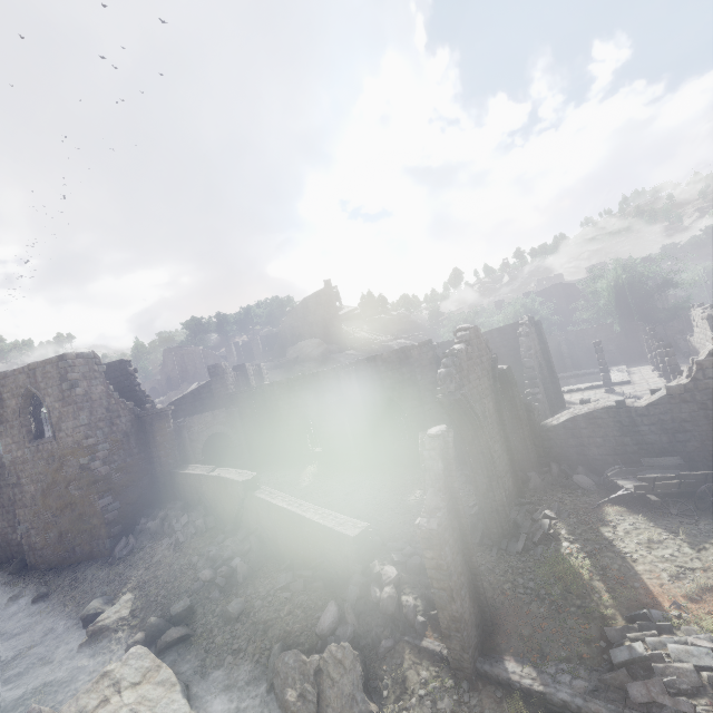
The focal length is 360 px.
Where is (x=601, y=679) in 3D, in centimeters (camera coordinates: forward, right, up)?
(786, 539, -711)

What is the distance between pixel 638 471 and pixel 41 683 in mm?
23826

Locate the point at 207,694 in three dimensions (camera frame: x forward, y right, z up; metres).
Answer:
(10.52, -4.39, -9.98)

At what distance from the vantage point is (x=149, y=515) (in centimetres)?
2150

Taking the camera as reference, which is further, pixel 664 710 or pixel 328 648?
pixel 328 648

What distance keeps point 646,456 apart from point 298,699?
52.5 ft

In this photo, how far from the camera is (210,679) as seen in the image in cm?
1106

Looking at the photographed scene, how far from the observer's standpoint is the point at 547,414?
2152cm

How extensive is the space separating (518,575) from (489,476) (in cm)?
298

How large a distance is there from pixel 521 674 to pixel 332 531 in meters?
6.50

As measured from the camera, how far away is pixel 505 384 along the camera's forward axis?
17.1m

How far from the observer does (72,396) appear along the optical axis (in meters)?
19.5

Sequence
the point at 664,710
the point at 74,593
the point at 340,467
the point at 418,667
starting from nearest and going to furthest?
the point at 664,710, the point at 418,667, the point at 74,593, the point at 340,467

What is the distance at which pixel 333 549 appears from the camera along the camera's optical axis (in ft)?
41.8

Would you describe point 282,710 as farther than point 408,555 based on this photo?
No

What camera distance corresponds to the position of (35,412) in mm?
22438

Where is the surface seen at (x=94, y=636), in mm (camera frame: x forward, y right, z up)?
(13797, -10154, -10843)

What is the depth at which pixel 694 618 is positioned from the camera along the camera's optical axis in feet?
27.7

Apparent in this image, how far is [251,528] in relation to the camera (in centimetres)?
1614

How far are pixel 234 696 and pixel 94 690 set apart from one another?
3.66 metres

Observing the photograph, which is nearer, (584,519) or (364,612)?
(364,612)

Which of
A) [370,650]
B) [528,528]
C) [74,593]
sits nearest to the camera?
[370,650]

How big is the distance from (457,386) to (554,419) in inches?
352
